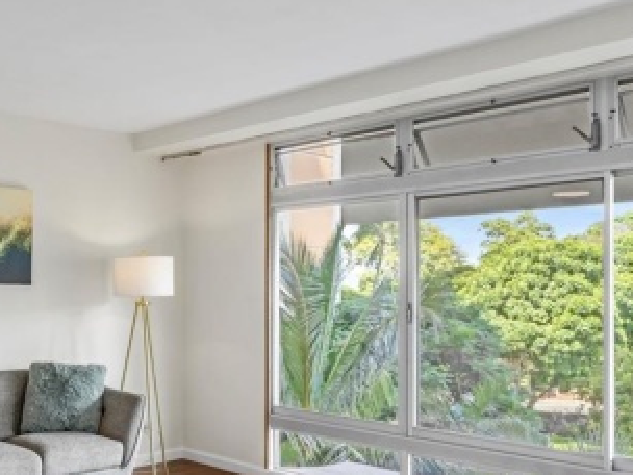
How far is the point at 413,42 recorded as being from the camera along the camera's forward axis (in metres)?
3.94

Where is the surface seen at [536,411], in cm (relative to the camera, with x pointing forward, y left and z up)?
(432, -121, -99)

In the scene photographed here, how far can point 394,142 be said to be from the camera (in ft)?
16.7

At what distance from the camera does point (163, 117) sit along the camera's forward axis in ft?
18.0

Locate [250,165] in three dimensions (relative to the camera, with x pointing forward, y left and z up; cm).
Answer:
(587, 53, 53)

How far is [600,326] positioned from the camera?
13.6ft

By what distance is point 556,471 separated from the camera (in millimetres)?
4144

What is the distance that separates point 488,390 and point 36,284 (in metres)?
3.18

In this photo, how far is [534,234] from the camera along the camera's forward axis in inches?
175

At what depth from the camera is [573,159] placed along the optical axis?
4236 millimetres

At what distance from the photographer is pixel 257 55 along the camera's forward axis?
13.4 feet

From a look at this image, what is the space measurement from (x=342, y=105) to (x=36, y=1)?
195 centimetres

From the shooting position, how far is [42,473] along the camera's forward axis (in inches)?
167

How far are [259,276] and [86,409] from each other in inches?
64.7

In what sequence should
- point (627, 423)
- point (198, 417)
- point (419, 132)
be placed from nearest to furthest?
point (627, 423), point (419, 132), point (198, 417)

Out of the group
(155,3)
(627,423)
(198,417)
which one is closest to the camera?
(155,3)

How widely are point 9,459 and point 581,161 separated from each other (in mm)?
3543

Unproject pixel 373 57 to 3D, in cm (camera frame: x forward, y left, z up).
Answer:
(418, -28, 94)

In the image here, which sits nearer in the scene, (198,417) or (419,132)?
(419,132)

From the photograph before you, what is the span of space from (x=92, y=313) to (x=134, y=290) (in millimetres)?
584

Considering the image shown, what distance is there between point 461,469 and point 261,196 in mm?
2440

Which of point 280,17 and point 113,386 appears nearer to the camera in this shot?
point 280,17

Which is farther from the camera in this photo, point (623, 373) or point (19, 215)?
point (19, 215)
